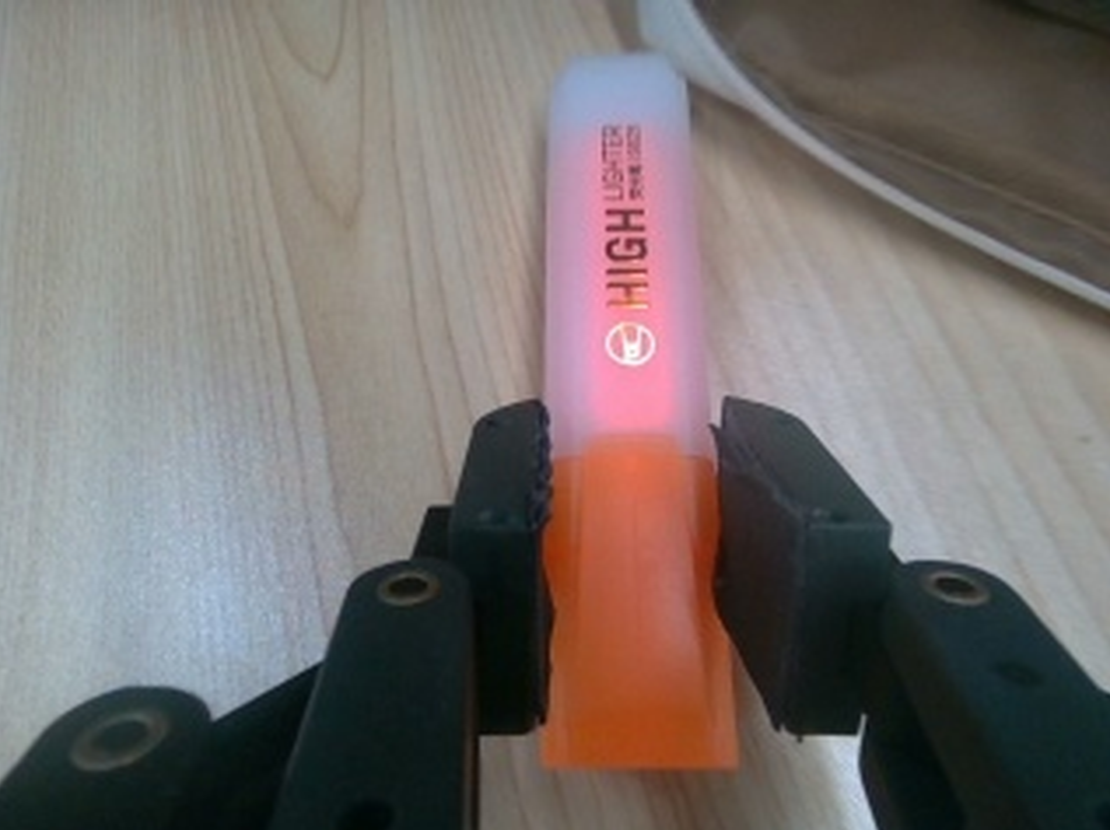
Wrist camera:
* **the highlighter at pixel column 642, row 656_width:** 19 mm
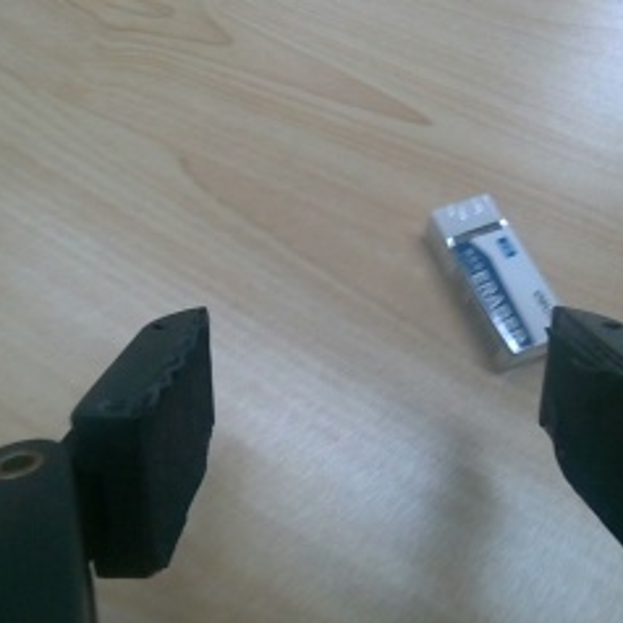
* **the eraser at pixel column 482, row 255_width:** 19 mm
